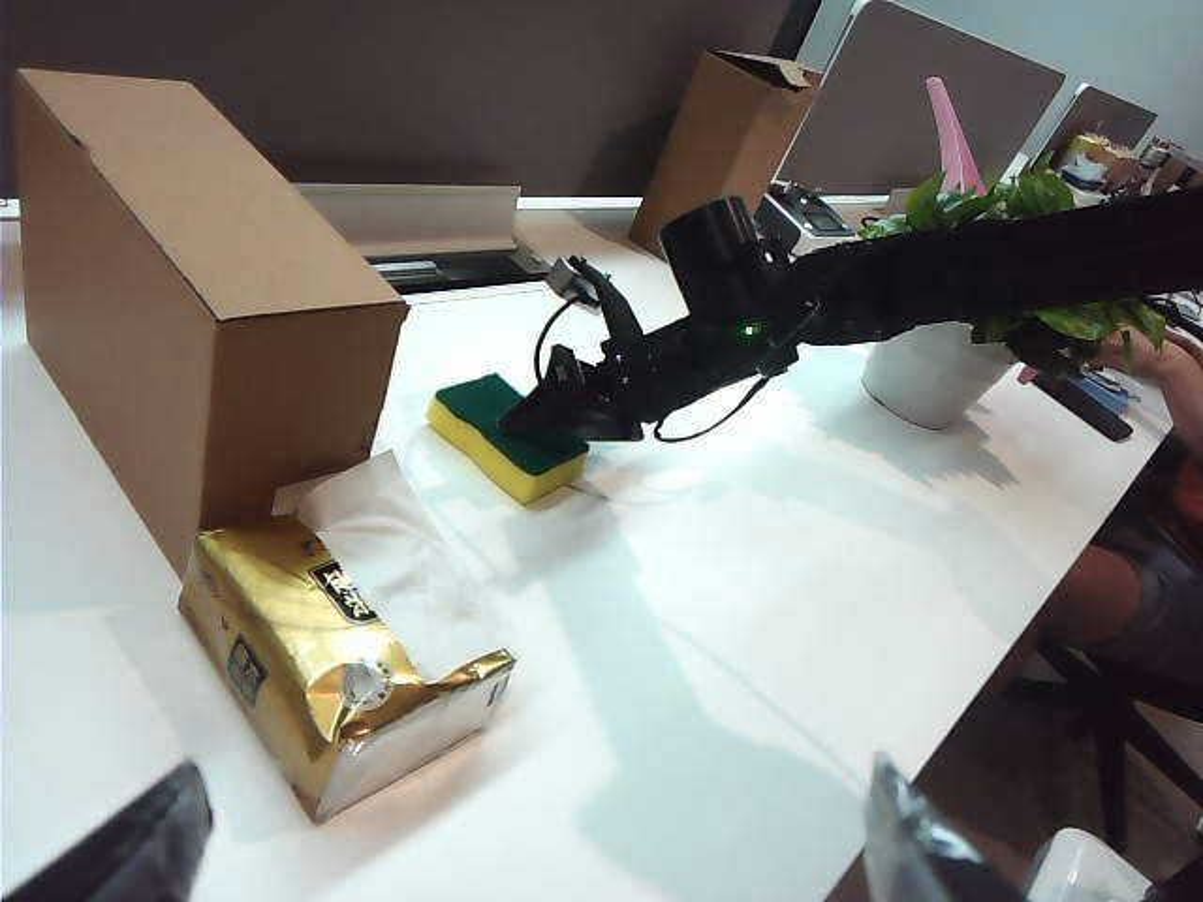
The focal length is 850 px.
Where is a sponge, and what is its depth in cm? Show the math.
Position in the image: (529, 468)
Opposite edges: (445, 388), (566, 484)
Size in pixels = √((566 - 445)² + (484 - 388)²) = 154 px
True size ≈ 11.3 cm
Distance = focal length × true size / size in pixels = 850 × 11.3 / 154 = 62.4 cm
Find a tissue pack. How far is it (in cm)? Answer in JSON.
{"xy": [328, 686], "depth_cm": 36.8}
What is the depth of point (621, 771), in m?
0.460
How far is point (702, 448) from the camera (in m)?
0.758
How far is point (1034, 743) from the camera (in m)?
1.829
